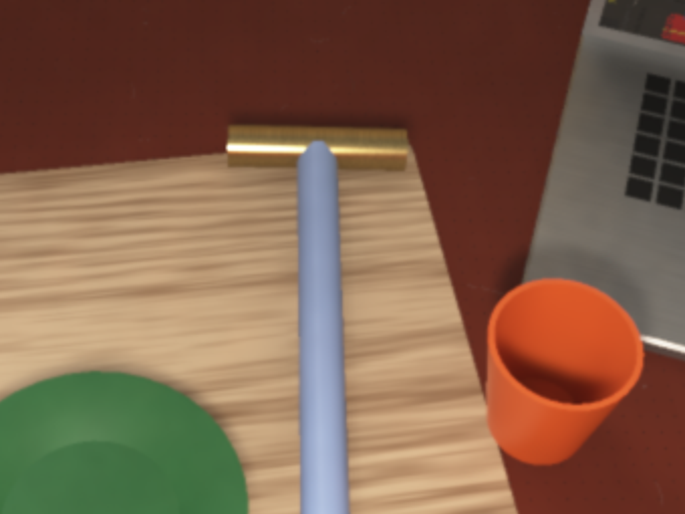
Out of point x=470, y=410 and point x=627, y=39, closest to the camera is point x=470, y=410.
The depth of the hammer at x=321, y=307 is 71 cm.
Of point x=641, y=19 and the cup at x=559, y=363, the one with the larger depth is point x=641, y=19.
Of the two, point x=369, y=200 and point x=85, y=502, the farther is point x=369, y=200.
The z-distance from the camera to point x=681, y=69 is 87 cm.
From where the picture was taken, point x=561, y=103 is about 86 cm away.
